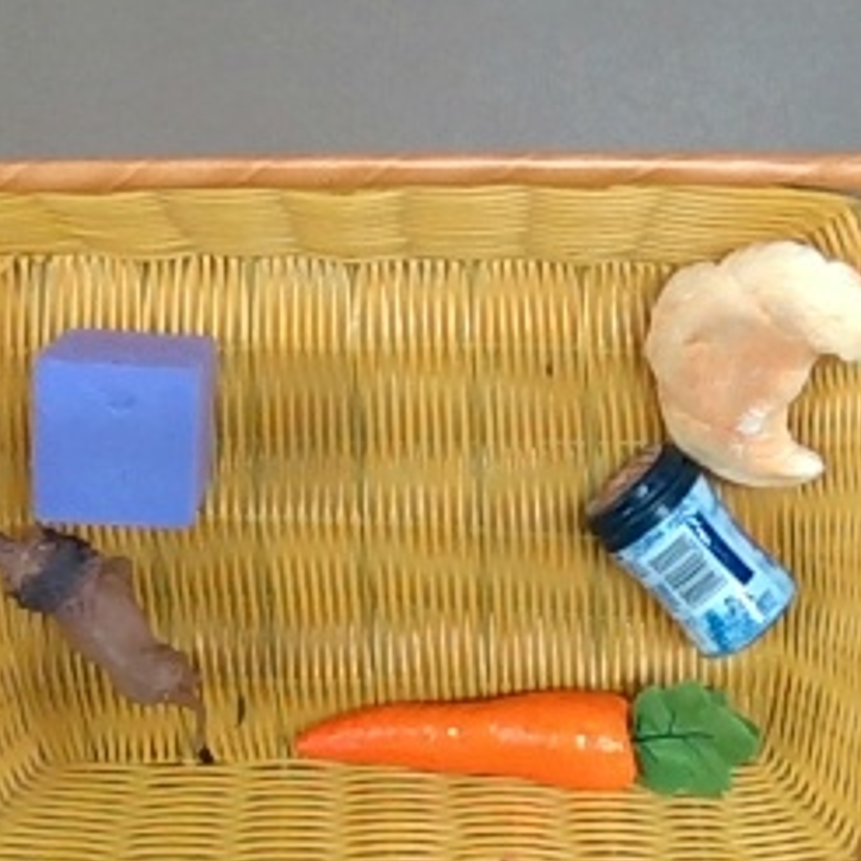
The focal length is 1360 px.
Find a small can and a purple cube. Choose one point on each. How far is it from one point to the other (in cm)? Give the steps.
Small can: pixel (663, 523), depth ≈ 51.9 cm
Purple cube: pixel (124, 400), depth ≈ 49.5 cm
Offset in the image plane ≈ 20.5 cm
Depth offset = 51.9 - 49.5 = 2.4 cm
Straight-line distance = √(offset in the image plane² + depth offset²) = √(20.5² + 2.4²) = 20.6 cm
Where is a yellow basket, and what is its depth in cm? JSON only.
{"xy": [421, 316], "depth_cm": 54.2}
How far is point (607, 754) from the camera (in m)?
0.55
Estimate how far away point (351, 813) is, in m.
0.56
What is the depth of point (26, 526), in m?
0.51
